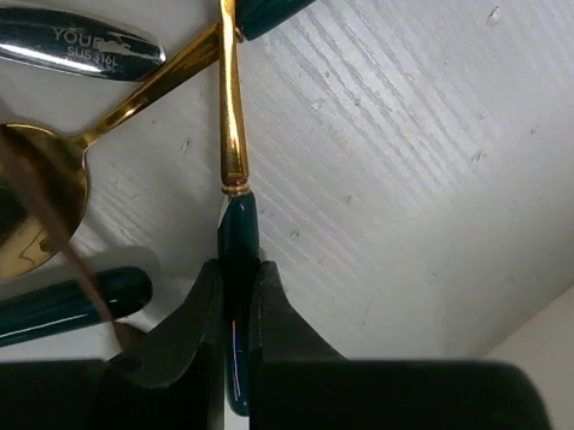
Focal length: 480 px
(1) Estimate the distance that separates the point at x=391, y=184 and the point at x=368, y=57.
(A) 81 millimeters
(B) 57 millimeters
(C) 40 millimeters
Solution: C
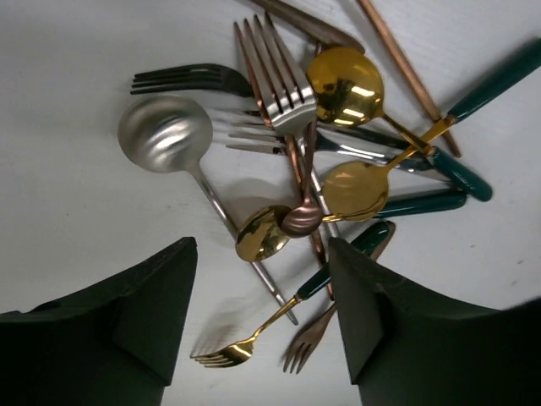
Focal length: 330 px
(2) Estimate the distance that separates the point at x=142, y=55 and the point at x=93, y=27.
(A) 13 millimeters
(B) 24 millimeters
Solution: B
